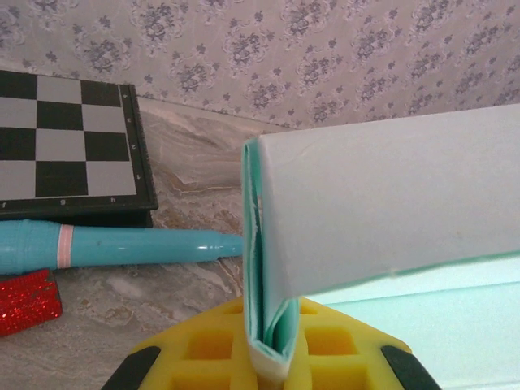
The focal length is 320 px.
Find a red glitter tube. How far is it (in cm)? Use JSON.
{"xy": [28, 302], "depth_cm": 22.5}
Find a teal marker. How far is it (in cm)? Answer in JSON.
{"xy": [122, 246], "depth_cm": 27.9}
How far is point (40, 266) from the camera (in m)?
0.25
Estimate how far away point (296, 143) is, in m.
0.07
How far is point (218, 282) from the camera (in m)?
0.33
